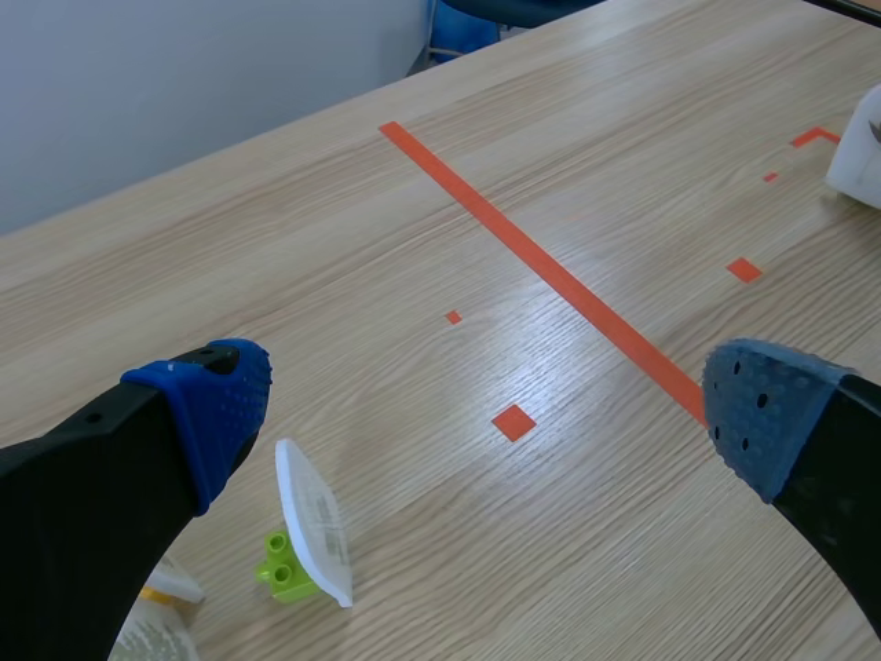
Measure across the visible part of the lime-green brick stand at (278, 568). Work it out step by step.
Real size ≈ 3.1 cm
Edges: (264, 543), (296, 599)
Size in the image = √((296 - 264)² + (599 - 543)²) = 64 px
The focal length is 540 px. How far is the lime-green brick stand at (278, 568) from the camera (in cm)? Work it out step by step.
Depth = focal length × real size / size in the image = 540 × 3.1 / 64 = 26.2 cm
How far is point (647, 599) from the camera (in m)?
0.265
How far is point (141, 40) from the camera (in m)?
0.978
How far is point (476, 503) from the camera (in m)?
0.296
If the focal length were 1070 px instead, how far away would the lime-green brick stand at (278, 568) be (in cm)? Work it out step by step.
Depth = focal length × real size / size in the image = 1070 × 3.1 / 64 = 51.8 cm
